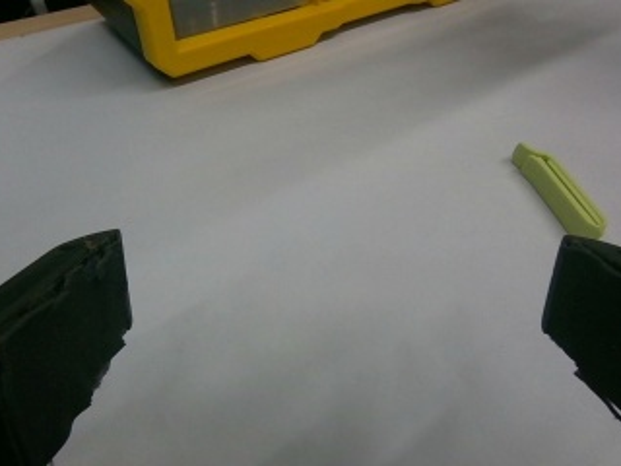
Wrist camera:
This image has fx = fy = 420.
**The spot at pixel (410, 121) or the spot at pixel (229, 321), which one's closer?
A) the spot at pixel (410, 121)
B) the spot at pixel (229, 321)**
B)

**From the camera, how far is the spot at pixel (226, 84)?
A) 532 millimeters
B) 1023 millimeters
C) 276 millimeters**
C)

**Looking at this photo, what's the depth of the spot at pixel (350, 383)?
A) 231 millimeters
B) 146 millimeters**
B)

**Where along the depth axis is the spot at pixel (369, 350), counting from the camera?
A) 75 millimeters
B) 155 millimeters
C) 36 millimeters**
B)

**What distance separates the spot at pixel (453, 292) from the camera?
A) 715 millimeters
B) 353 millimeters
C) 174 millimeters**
C)

